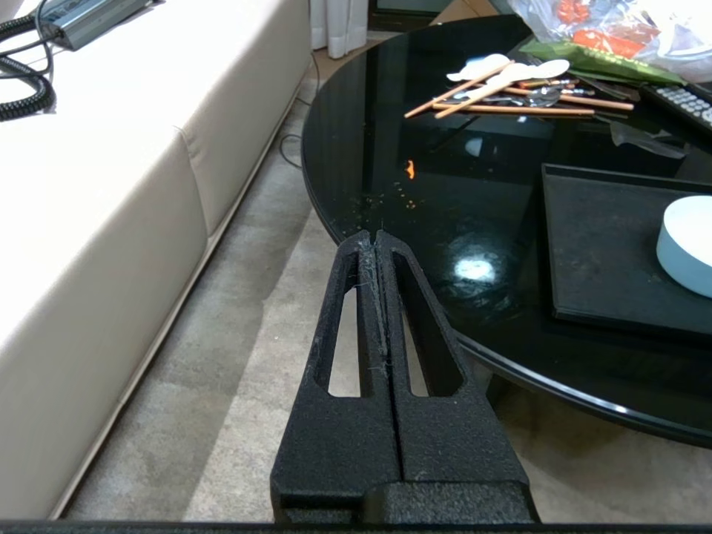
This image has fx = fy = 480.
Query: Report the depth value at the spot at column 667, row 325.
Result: 17.7 inches
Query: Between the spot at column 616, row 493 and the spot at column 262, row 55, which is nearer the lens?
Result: the spot at column 616, row 493
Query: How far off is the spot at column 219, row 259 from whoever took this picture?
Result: 46.0 inches
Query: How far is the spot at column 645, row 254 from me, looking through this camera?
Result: 20.8 inches
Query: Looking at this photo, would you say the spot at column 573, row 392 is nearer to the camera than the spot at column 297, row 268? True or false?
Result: true
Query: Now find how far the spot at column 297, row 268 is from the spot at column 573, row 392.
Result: 31.5 inches
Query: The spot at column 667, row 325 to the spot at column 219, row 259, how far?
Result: 37.3 inches
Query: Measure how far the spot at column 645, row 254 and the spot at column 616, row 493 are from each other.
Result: 18.4 inches
